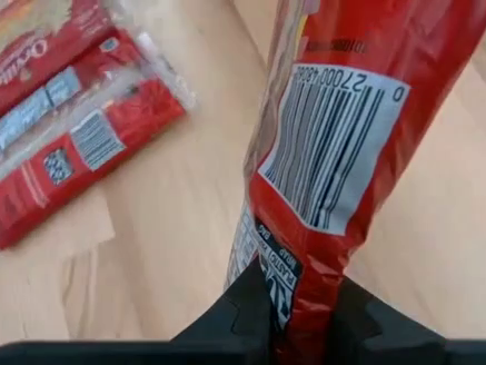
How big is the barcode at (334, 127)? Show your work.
Real size: about 2.9 cm
Edge pixels: (301, 219), (355, 69)
Apparent size = sqrt((355 - 301)^2 + (219 - 69)^2) = 159 px
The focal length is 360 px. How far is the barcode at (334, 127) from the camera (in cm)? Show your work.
Distance = focal length * real size / apparent size = 360 * 2.9 / 159 = 6.6 cm
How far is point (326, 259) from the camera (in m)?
0.069
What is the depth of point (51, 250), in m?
0.243
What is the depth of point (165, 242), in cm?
22.8
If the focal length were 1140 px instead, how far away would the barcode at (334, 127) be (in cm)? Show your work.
Distance = focal length * real size / apparent size = 1140 * 2.9 / 159 = 20.8 cm
